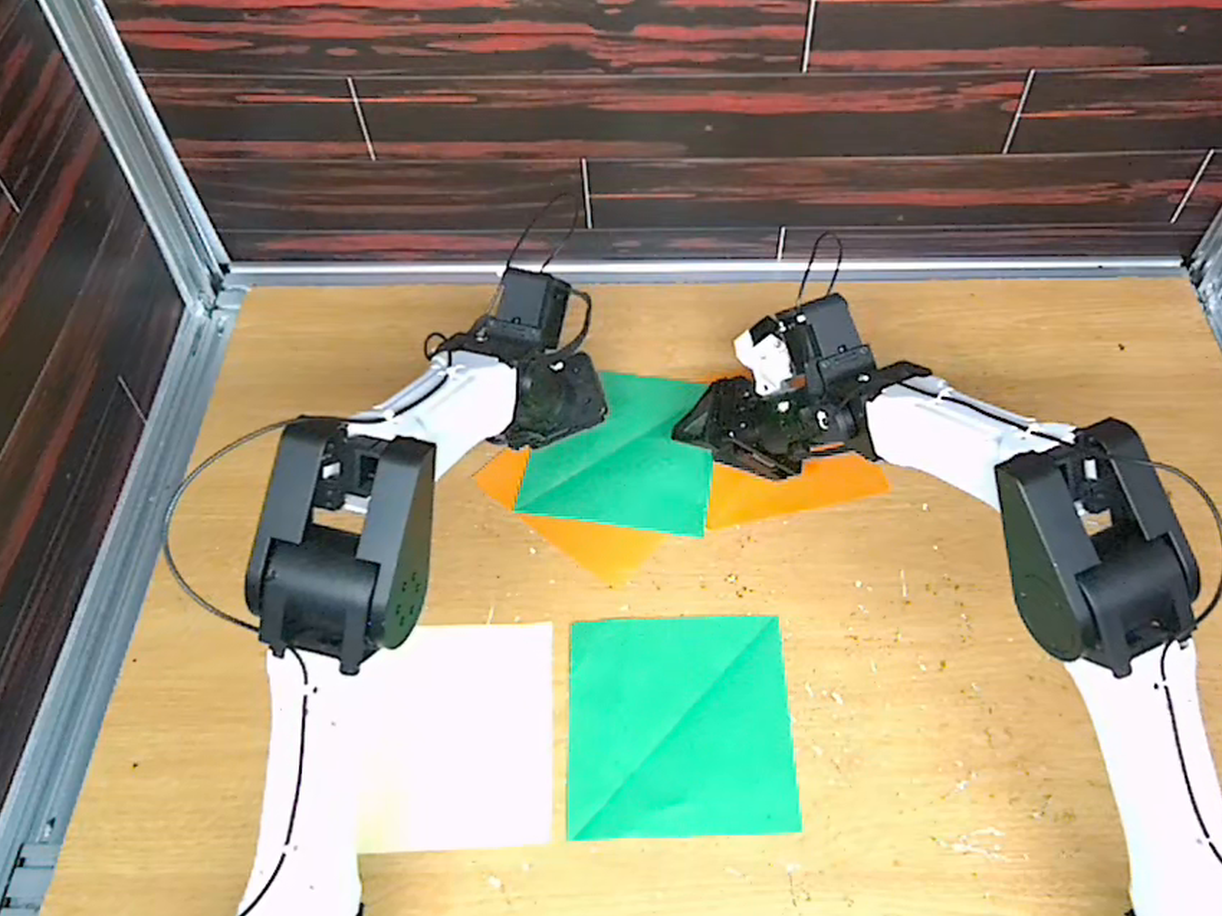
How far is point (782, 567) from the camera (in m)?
0.996
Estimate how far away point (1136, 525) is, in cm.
63.6
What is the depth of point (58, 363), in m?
0.974
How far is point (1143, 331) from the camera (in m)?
1.186
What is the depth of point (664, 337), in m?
1.178
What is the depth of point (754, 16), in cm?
98.7
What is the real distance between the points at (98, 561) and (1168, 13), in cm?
116.4
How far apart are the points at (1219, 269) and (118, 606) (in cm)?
124.2
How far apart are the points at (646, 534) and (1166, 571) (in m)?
0.515
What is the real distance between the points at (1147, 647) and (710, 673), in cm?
39.4
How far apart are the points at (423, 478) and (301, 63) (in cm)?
59.9
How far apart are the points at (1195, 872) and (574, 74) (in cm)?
83.3
